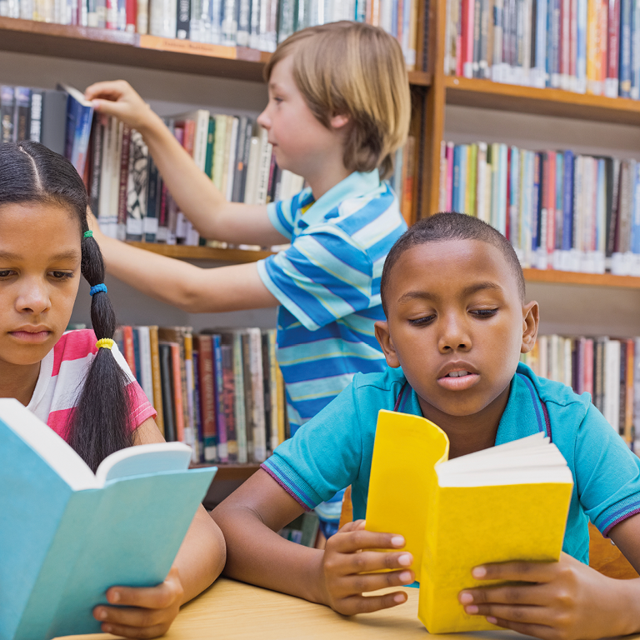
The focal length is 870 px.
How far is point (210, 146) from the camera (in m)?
2.021
